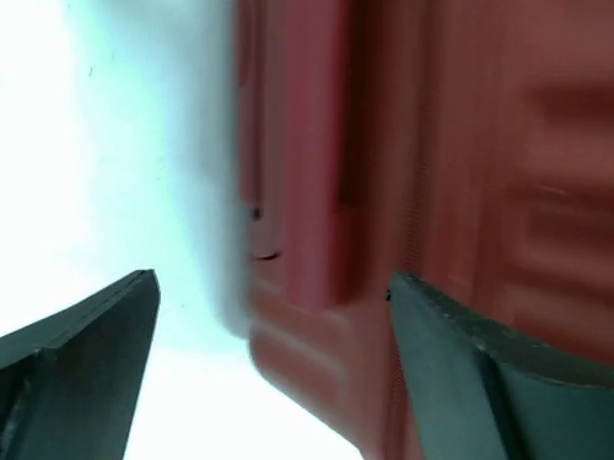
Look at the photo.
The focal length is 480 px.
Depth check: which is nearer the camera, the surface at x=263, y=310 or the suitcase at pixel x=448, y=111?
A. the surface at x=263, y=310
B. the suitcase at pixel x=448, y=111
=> B.
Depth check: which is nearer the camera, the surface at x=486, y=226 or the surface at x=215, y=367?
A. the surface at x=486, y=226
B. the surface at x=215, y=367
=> A.
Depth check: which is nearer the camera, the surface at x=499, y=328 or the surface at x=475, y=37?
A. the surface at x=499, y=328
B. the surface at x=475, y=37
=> A.
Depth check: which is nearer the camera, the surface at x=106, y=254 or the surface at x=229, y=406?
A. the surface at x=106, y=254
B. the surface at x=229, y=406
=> A.
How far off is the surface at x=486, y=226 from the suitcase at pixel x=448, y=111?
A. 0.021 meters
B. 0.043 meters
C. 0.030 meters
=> B.
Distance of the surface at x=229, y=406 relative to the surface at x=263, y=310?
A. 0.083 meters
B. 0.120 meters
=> A.
